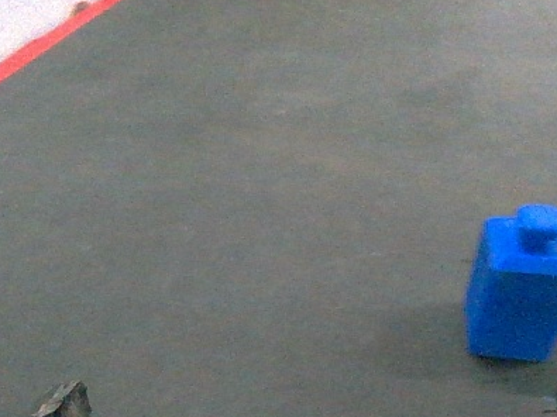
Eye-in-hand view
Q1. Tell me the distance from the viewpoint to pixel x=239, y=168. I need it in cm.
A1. 53.6 centimeters.

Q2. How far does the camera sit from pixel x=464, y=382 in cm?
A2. 32.4 centimeters.

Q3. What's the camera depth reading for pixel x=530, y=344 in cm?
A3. 32.4 centimeters.

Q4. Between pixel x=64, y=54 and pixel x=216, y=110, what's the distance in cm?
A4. 30.1 centimeters.

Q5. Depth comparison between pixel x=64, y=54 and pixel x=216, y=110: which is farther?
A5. Pixel x=64, y=54.

